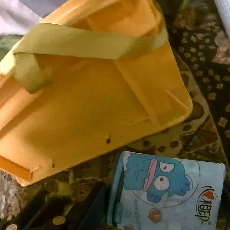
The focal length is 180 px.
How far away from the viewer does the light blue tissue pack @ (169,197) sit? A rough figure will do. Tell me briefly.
9 centimetres or so.
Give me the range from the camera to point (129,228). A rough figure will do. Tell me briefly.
I'd say 9 centimetres.
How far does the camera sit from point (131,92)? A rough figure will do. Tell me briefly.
Close to 16 centimetres.
